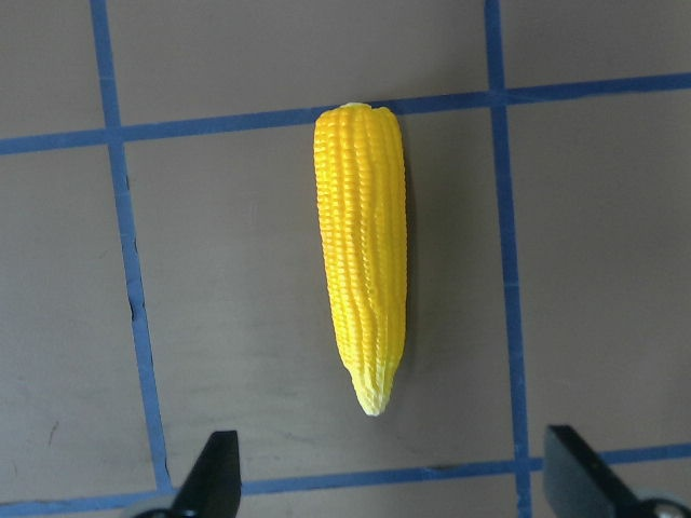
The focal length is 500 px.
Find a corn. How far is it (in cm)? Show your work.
Pixel: (358, 148)
Opposite edges: (354, 103), (377, 413)
Apparent span = sqrt((377 - 354)^2 + (413 - 103)^2) = 311 px
Physical span ≈ 18.1 cm
Depth = focal length * physical span / apparent span = 500 * 18.1 / 311 = 29.1 cm
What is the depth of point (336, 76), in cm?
30.5
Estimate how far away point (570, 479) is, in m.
0.13
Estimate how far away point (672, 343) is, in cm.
32.1
